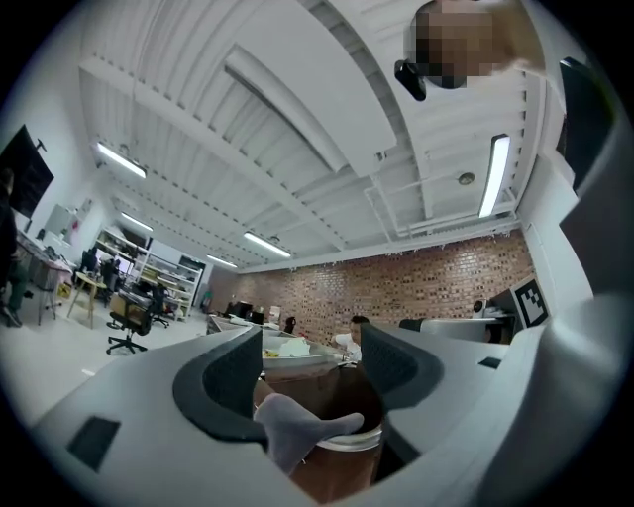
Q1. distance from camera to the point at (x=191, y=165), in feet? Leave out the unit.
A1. 5.9

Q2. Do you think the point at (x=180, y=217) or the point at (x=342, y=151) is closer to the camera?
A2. point at (x=342, y=151)

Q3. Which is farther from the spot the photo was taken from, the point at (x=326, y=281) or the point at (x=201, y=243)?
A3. point at (x=201, y=243)

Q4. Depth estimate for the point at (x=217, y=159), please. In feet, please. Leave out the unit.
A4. 5.6

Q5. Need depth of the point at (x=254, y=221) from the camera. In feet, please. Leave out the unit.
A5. 10.3

